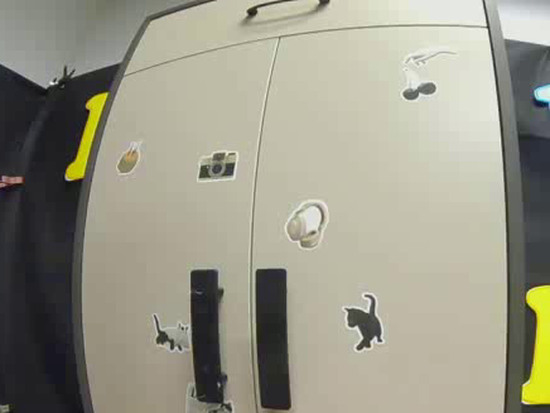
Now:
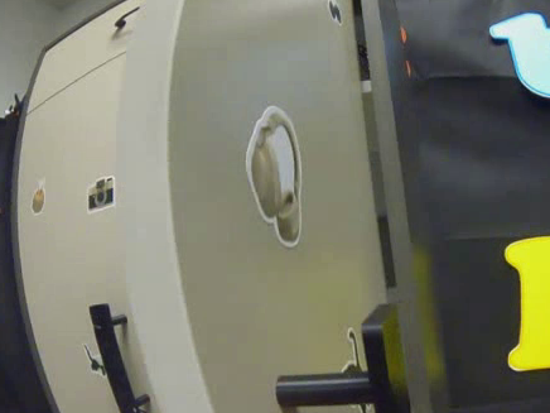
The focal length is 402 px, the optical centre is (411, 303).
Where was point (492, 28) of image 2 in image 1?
[536, 91]
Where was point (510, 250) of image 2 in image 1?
[531, 294]
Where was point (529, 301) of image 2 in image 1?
[542, 341]
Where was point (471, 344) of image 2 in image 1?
hidden
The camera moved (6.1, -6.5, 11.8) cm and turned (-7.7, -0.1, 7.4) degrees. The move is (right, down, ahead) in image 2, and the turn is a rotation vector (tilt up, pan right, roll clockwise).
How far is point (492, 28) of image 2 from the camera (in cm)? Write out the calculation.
In image 1: (536, 91)
Lens distortion: too large to triangulate
Estimated depth ≈ 53.1 cm
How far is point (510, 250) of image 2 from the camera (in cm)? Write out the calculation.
In image 1: (531, 294)
Lens distortion: too large to triangulate
Estimated depth ≈ 59.7 cm
